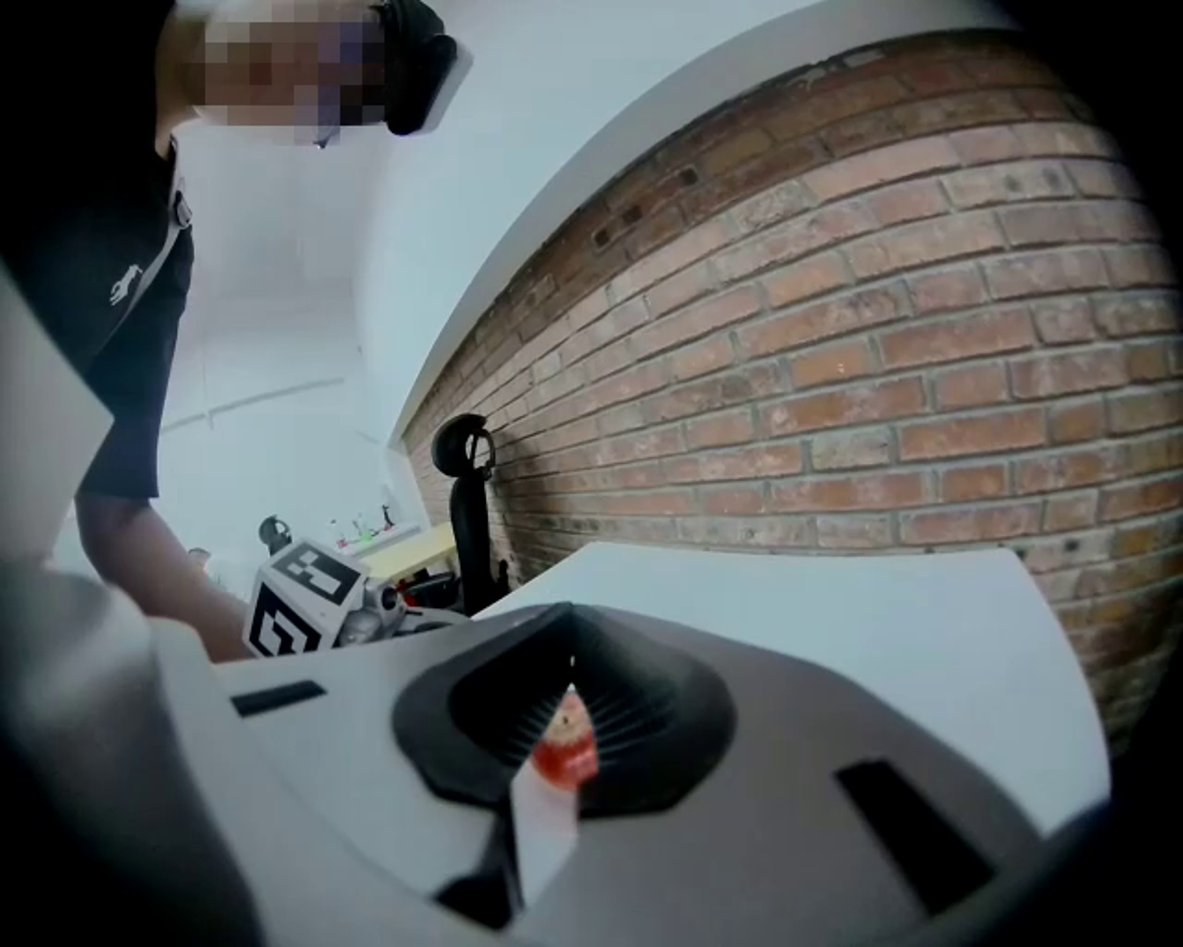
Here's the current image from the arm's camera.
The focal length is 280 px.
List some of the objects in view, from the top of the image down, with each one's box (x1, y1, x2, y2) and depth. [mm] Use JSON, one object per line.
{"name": "black office chair", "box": [433, 414, 508, 616], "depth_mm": 665}
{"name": "light yellow desk", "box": [359, 523, 457, 583], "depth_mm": 984}

